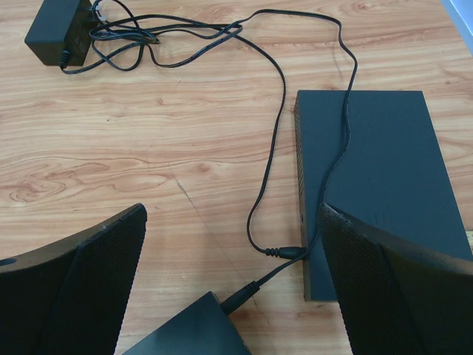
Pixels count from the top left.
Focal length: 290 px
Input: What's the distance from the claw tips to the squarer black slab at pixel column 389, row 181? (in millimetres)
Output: roughly 119 mm
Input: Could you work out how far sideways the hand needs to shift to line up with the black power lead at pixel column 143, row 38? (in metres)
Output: 0.090 m left
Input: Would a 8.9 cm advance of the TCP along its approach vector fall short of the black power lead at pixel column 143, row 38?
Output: yes
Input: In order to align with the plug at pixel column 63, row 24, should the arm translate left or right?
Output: left
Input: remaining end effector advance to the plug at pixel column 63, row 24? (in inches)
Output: roughly 8.1 in
